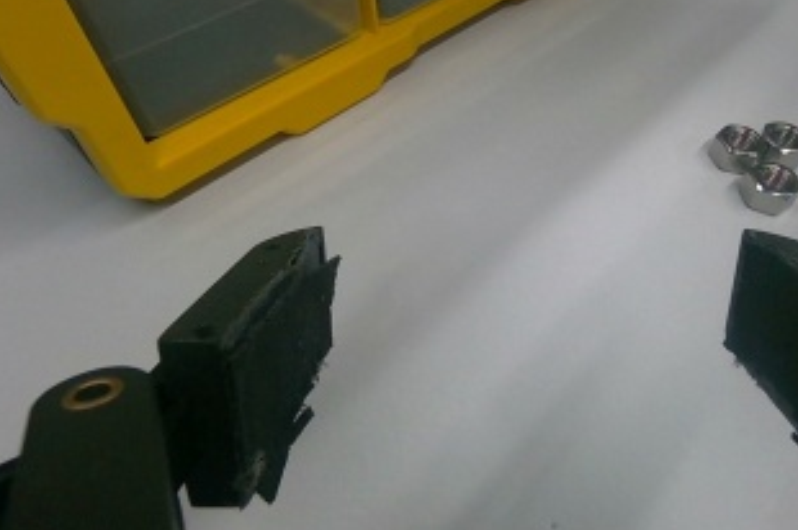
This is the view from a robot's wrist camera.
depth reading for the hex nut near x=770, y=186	0.239 metres
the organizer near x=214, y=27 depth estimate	0.219 metres
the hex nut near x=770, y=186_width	0.022 metres
